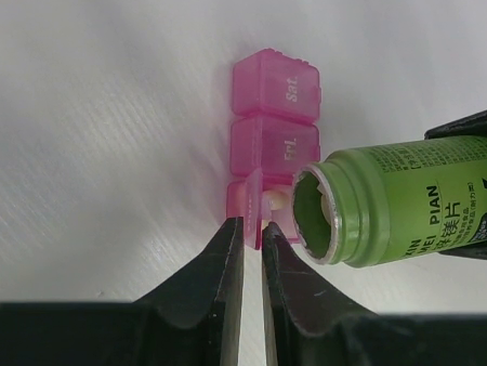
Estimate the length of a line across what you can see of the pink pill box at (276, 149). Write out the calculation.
Actual size ≈ 4.2 cm
Endpoints: (231, 147), (320, 151)
Size in the image = √((320 - 231)² + (151 - 147)²) = 89 px
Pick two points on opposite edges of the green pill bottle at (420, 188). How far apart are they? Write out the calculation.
Actual size ≈ 4.5 cm
Endpoints: (412, 141), (431, 251)
Size in the image = √((431 - 412)² + (251 - 141)²) = 112 px
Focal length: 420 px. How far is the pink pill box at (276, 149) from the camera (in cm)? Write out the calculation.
Distance from the camera = focal length · actual size / size in the image = 420 · 4.2 / 89 = 19.8 cm
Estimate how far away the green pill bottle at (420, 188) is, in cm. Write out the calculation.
Distance from the camera = focal length · actual size / size in the image = 420 · 4.5 / 112 = 16.9 cm
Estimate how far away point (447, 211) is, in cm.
16.2
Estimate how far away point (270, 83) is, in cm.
18.3
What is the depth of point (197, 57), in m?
0.189
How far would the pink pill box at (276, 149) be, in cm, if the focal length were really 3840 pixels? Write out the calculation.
Distance from the camera = focal length · actual size / size in the image = 3840 · 4.2 / 89 = 181.2 cm
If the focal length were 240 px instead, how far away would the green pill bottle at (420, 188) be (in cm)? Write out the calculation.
Distance from the camera = focal length · actual size / size in the image = 240 · 4.5 / 112 = 9.6 cm
